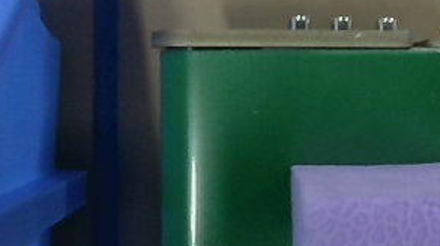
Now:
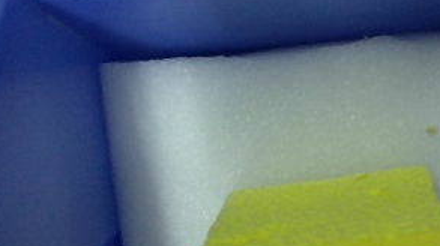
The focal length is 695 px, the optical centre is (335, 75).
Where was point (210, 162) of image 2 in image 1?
out of view
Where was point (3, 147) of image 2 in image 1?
out of view
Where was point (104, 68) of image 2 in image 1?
out of view
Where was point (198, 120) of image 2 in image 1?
out of view
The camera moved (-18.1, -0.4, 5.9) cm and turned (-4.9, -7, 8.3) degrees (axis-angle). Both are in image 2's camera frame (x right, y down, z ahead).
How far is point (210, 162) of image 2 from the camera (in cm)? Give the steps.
Same point in image 1: out of view, so can't triangulate
Depth by eye ≈ 20.9 cm
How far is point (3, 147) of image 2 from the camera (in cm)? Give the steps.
Same point in image 1: out of view, so can't triangulate
Depth by eye ≈ 15.6 cm
